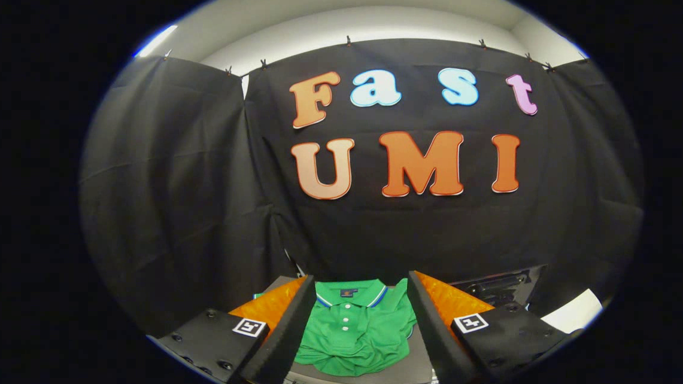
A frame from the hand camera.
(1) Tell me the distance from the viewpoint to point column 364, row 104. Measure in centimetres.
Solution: ~81.7 centimetres.
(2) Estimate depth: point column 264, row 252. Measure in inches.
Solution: ~34.3 inches.
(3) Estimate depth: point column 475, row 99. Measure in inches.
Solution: ~26.5 inches.
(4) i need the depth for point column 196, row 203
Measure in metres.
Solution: ~0.571 metres.
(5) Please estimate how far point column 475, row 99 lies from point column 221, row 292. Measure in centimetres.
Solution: ~157.9 centimetres.
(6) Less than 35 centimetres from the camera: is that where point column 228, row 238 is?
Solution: Nope.
